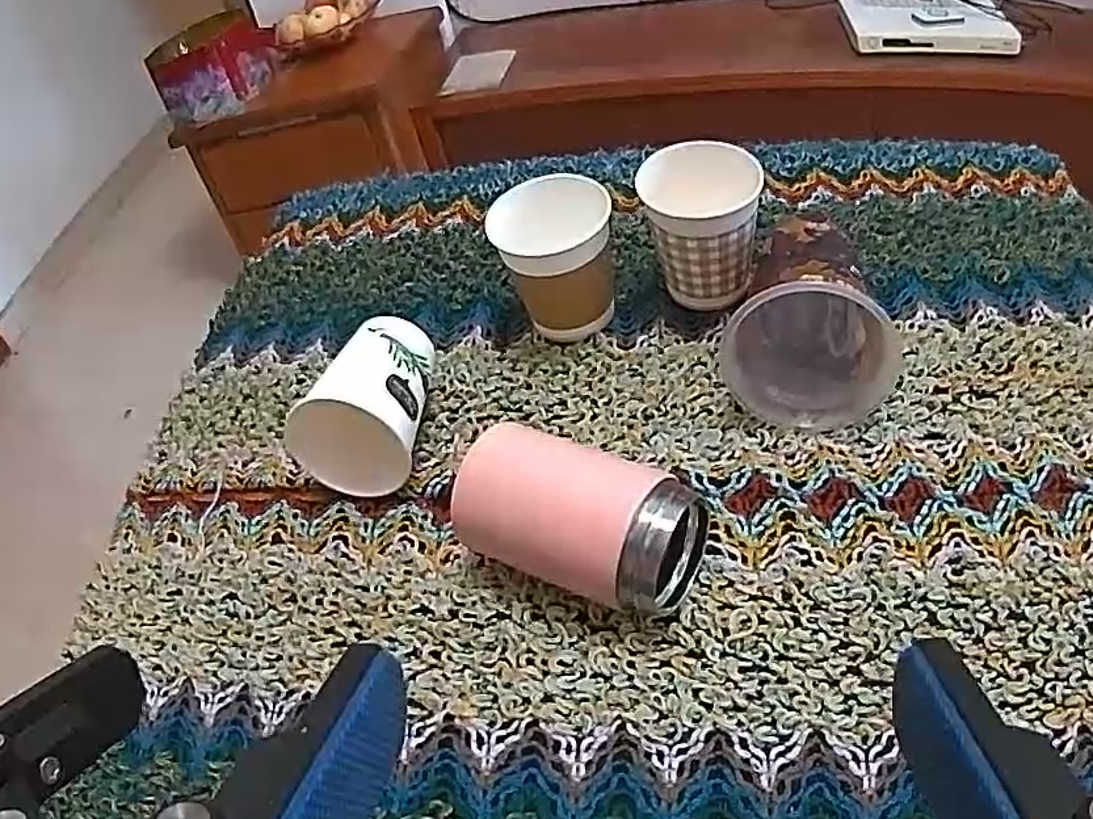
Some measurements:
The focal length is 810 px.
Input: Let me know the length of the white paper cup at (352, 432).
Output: I'd put the white paper cup at (352, 432) at 10.0 cm.
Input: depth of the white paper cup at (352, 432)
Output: Close to 39.9 cm.
